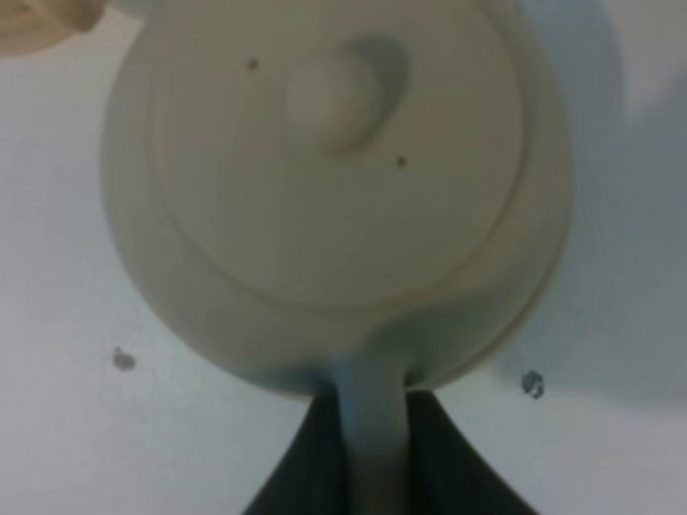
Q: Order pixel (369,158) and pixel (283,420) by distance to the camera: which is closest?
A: pixel (369,158)
